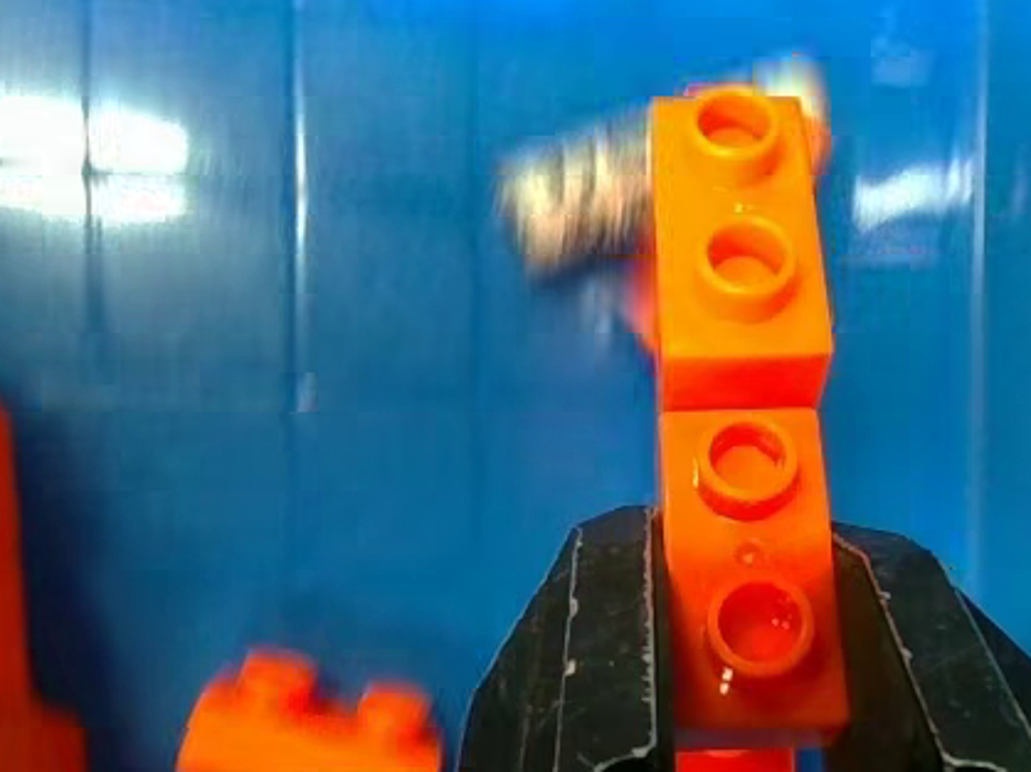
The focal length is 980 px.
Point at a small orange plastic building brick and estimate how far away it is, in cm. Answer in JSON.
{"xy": [741, 282], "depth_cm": 9.9}
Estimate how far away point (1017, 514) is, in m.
0.154
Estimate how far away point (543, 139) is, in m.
0.135
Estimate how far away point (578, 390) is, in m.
0.138
